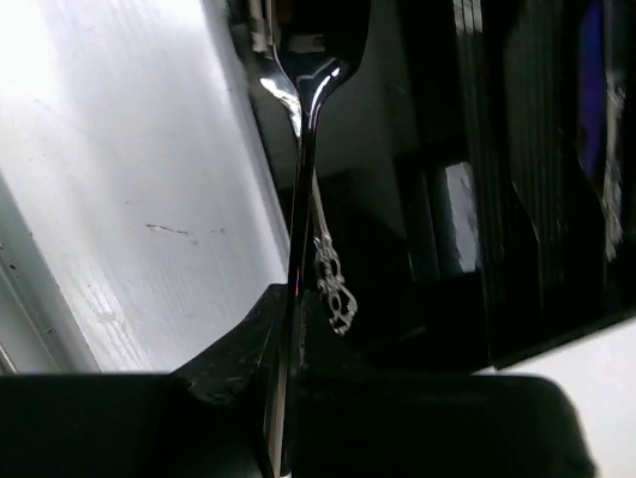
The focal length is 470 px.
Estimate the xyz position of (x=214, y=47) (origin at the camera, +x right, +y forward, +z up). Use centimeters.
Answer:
(-4.7, 21.3, 8.6)

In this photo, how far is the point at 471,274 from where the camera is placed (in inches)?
11.18

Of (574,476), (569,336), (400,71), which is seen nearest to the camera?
(574,476)

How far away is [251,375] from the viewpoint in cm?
7.9

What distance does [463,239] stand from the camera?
0.276m

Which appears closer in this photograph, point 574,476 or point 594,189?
point 574,476

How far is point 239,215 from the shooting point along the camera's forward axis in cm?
24.4

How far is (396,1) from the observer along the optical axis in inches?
8.72

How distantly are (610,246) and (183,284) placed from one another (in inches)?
10.34

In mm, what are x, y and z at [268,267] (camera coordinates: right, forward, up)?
(-27, 258, -15)

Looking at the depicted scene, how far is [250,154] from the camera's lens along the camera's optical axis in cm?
23.4

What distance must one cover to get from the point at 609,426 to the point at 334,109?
351 mm

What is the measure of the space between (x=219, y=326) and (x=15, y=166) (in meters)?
0.127

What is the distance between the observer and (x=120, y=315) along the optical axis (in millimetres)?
247

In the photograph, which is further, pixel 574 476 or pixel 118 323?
pixel 118 323

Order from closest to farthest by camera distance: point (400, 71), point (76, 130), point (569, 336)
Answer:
point (76, 130), point (400, 71), point (569, 336)

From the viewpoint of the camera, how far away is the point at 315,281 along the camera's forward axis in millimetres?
261

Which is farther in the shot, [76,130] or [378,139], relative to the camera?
[378,139]

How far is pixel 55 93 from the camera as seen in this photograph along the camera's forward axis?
20.3cm

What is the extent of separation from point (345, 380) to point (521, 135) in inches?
10.25

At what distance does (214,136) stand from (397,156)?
0.095m

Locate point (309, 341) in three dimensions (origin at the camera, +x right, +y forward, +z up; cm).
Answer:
(-0.2, 9.7, -2.1)

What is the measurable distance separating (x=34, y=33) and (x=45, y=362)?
6.40 inches
